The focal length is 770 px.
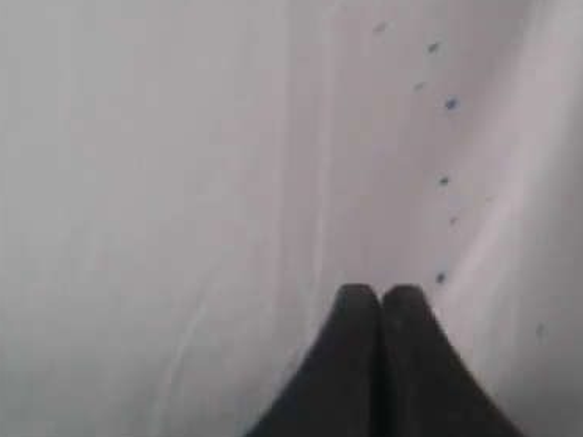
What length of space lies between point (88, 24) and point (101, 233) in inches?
7.92

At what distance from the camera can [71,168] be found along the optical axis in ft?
2.498

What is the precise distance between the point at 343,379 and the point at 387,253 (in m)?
0.696

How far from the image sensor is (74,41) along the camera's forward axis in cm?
72.1

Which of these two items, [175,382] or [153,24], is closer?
[153,24]

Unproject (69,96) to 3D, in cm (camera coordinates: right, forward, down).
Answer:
(-20.5, 73.8, -11.4)

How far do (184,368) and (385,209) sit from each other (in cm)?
26.1

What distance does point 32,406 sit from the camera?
0.837 metres

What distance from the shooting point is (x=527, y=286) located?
2.591ft

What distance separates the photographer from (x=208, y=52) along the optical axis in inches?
28.37

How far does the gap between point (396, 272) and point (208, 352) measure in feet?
0.680

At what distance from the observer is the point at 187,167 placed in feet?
2.484

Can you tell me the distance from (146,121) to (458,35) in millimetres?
306

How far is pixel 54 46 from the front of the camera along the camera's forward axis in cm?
72.3

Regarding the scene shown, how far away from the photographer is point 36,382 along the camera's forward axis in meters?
0.830

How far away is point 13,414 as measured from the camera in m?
0.840

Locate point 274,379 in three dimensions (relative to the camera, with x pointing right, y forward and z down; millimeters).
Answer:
(-16, 825, 164)

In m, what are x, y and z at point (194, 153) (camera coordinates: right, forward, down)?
(-0.093, 0.752, -0.063)

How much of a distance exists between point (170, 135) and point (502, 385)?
430mm

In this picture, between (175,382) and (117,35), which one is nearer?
(117,35)
